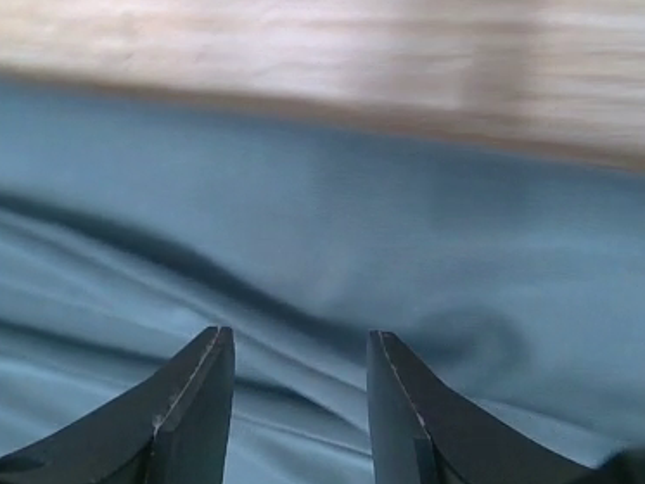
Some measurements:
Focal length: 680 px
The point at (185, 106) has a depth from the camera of 20.8 centimetres.
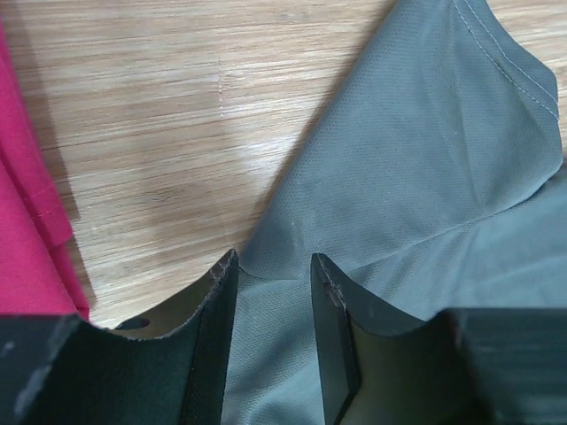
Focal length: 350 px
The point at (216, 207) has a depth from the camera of 15.2 centimetres.
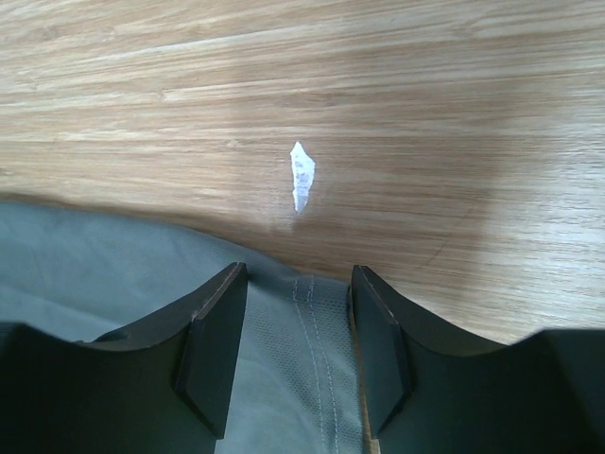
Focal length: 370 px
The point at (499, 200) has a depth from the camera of 12.1 centimetres.
